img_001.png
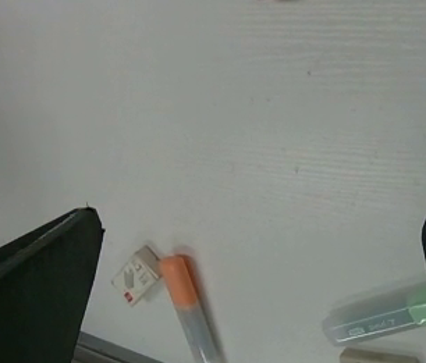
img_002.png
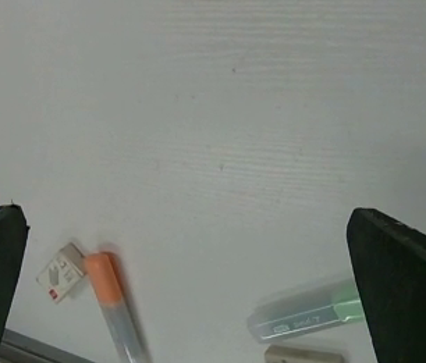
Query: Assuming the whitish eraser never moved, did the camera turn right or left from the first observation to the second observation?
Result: right
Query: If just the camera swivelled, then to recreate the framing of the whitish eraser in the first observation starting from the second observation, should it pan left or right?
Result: left
